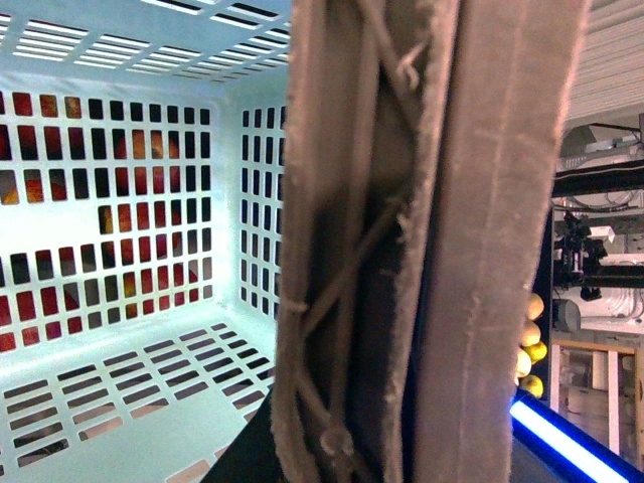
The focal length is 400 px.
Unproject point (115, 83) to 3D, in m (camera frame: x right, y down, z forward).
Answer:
(-0.140, -0.112, 0.271)

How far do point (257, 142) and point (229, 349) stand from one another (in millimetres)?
167

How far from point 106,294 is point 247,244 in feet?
0.383

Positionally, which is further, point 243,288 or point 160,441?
point 243,288

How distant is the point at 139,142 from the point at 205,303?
0.495 ft

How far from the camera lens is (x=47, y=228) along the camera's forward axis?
0.273 meters

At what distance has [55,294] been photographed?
0.290 m

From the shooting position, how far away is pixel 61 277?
0.944 feet

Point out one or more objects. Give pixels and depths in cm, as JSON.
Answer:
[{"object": "basket floor", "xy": [110, 391], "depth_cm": 27.4}]

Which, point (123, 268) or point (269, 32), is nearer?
point (269, 32)

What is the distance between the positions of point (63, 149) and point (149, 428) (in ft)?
0.625

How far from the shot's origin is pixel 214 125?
1.062 ft

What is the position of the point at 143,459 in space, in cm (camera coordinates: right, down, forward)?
(-10.3, 12.3, 23.1)

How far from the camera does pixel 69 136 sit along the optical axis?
26.6 centimetres

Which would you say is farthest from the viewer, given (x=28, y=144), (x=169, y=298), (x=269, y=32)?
(x=169, y=298)

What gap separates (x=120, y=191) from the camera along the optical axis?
297 millimetres

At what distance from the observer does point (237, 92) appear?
1.005ft

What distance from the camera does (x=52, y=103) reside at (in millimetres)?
255
